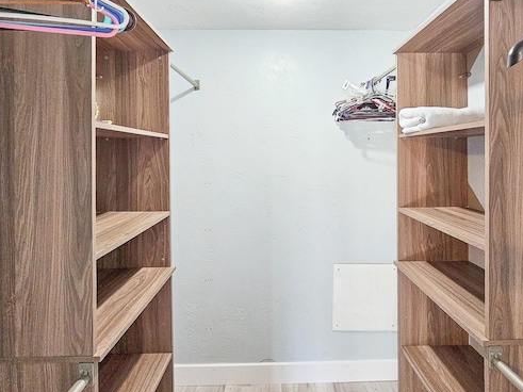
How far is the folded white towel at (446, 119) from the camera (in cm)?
157.1
